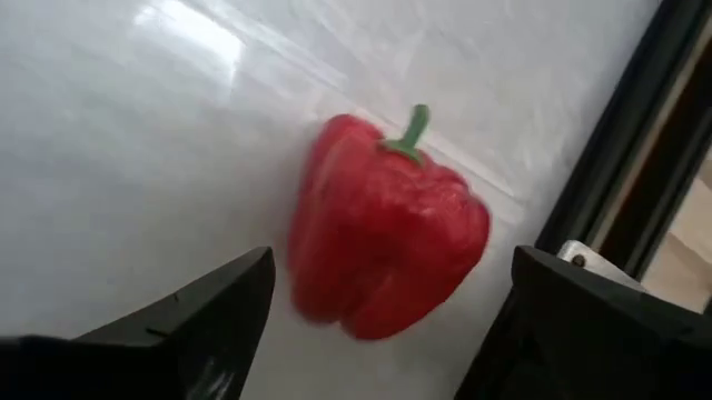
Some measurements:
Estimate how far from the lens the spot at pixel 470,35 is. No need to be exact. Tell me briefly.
Somewhere near 20 cm.

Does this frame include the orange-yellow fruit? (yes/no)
no

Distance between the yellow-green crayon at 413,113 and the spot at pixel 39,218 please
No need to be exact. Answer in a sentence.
I can't tell, because I don't see any yellow-green crayon.

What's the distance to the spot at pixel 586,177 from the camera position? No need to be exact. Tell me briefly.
23 cm.

